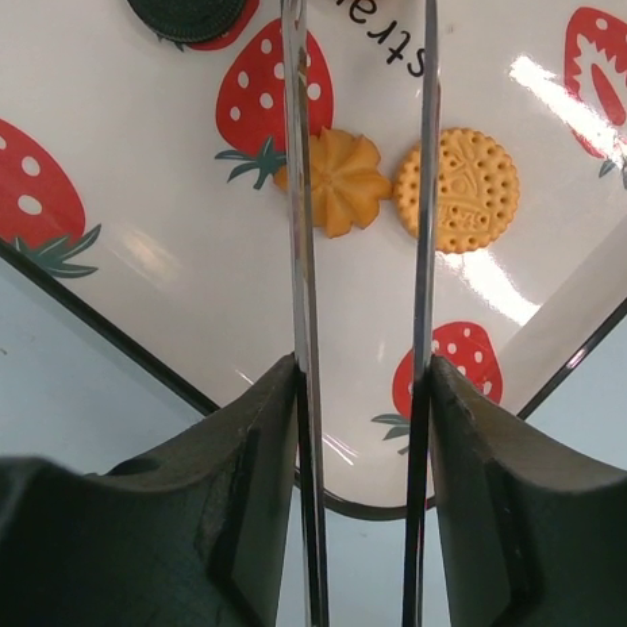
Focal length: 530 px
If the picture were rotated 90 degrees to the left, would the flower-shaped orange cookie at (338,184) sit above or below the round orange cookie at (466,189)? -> below
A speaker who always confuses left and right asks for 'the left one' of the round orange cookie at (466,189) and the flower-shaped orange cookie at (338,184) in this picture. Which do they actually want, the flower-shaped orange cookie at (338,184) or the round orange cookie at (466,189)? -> the round orange cookie
